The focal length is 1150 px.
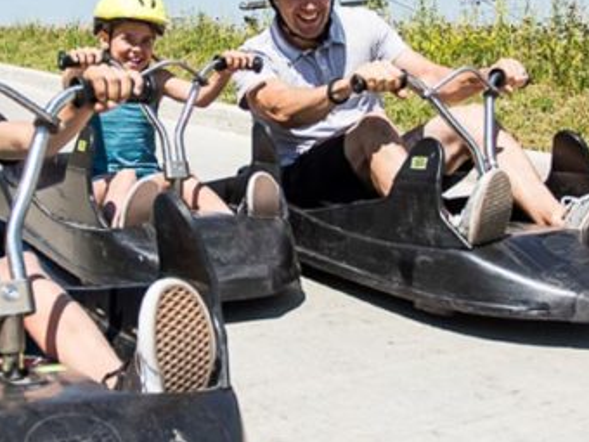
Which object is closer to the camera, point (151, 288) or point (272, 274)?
point (151, 288)

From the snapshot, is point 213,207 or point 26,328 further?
point 213,207

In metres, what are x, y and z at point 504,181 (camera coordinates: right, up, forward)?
(0.73, 0.14, 4.08)

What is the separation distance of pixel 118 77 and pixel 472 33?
9.67 m

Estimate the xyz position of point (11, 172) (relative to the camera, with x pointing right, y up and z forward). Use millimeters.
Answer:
(-1281, 219, 5117)

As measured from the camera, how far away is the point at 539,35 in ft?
37.3

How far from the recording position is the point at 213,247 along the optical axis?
4.21 metres

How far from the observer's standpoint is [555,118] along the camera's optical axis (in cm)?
887

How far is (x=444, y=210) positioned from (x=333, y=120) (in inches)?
44.8

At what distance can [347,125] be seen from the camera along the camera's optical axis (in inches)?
203

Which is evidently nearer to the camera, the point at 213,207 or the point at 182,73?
the point at 213,207

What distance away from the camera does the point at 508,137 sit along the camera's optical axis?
480cm

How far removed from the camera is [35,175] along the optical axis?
8.94 feet

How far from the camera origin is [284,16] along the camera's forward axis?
17.0ft

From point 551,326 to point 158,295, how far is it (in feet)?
7.17

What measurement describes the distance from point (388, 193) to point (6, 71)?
50.5 feet

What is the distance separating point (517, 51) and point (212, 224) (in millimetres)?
7625

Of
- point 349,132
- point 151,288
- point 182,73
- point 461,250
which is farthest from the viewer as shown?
point 182,73

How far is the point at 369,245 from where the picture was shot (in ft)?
14.7

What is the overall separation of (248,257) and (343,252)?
528 millimetres

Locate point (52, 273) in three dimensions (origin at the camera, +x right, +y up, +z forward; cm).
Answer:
(-68, -15, 322)

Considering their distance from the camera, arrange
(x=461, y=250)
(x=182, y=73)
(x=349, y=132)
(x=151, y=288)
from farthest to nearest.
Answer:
(x=182, y=73), (x=349, y=132), (x=461, y=250), (x=151, y=288)

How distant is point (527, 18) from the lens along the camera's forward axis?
11716 millimetres
